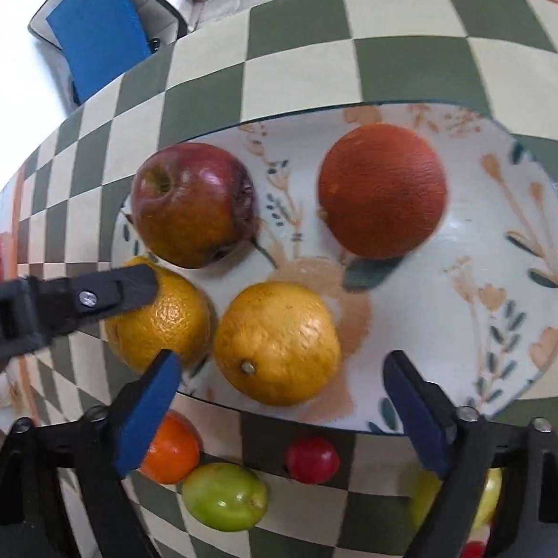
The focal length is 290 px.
Input: how far away is the small orange at 173,454 from the camera in this shot
Measure in inches.
Output: 6.5
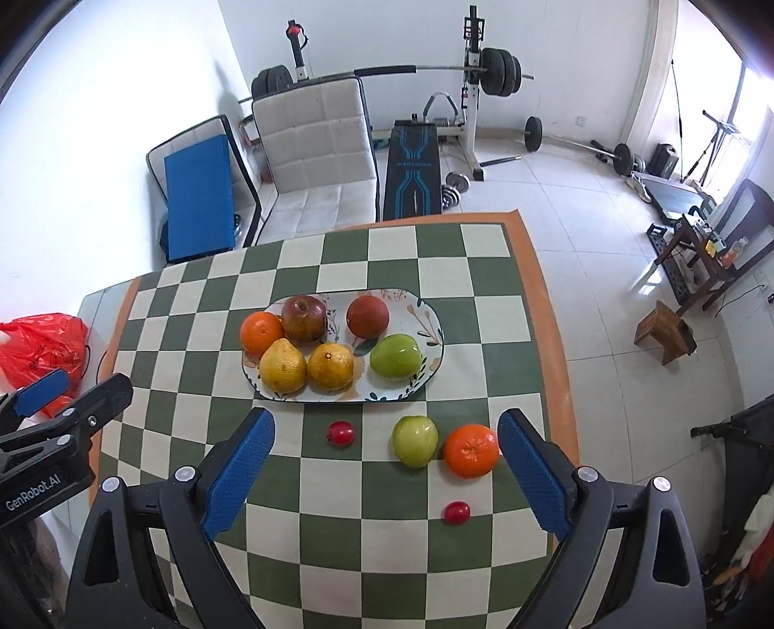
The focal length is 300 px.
Input: how far away is the orange at 471,453 from the camera in this shot
Measure in inches.
Output: 11.4
